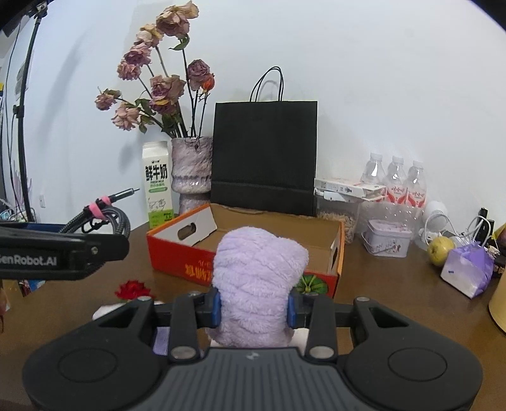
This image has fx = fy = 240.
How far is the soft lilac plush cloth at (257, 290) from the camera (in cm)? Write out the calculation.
Real span ≈ 4.0 cm
Endpoints: (212, 281), (288, 297)
Apparent span = sqrt((288 - 212)^2 + (297 - 281)^2) = 78 px
Depth = focal length * real span / apparent span = 240 * 4.0 / 78 = 12.3 cm
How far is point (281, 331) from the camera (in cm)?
10.6
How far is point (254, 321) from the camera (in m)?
0.10
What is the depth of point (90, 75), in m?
0.68
